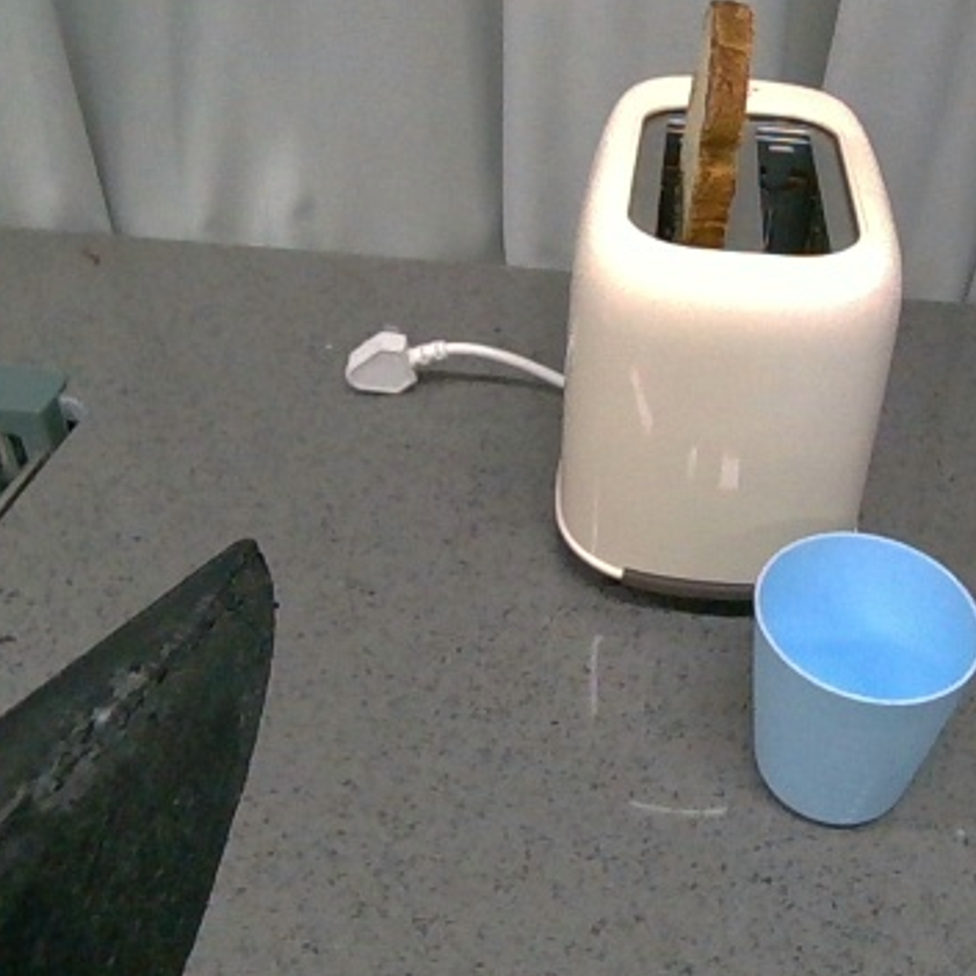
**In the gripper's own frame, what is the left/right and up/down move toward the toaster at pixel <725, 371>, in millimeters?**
Right by 28 millimeters and down by 136 millimeters.

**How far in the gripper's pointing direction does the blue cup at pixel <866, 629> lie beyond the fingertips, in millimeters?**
240 millimeters.

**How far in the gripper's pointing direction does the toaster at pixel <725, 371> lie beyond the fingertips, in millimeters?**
280 millimeters.

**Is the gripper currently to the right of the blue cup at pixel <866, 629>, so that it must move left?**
No.

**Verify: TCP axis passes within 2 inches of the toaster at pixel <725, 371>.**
No.

